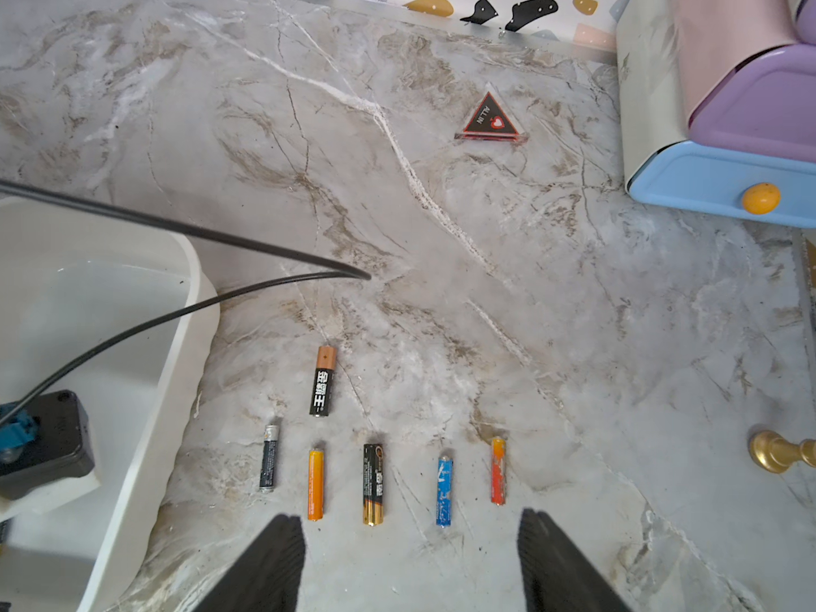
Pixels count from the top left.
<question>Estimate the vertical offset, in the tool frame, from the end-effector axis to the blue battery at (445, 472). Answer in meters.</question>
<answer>0.126 m down</answer>
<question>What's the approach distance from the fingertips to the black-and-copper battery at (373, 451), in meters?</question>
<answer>0.138 m</answer>
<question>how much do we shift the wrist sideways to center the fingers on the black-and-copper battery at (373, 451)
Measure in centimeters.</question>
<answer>3.0 cm to the left</answer>
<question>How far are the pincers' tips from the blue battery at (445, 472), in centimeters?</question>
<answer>18.6 cm</answer>
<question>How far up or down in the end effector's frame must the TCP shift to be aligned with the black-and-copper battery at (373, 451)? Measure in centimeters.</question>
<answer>11.2 cm down</answer>
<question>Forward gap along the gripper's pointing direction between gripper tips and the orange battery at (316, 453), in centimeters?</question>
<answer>13.8 cm</answer>
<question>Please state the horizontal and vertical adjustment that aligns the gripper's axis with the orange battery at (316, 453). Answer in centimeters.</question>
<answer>7.0 cm to the left, then 11.4 cm down</answer>
